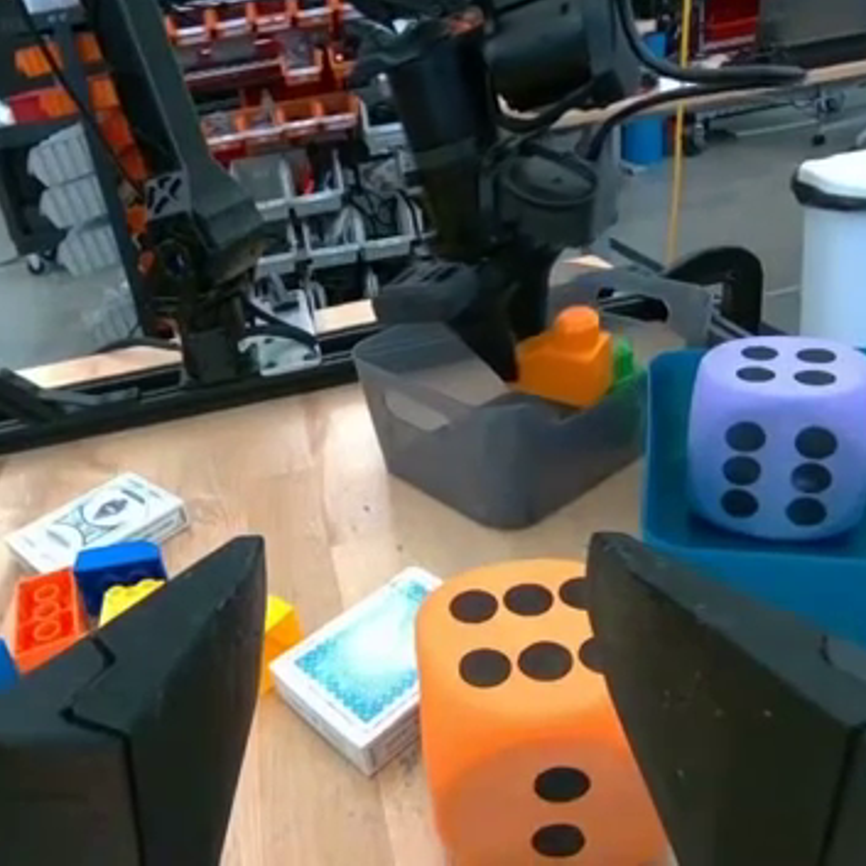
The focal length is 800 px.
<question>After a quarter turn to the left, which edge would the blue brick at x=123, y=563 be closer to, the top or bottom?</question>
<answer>bottom</answer>
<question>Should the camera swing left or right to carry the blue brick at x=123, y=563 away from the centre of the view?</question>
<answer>right</answer>
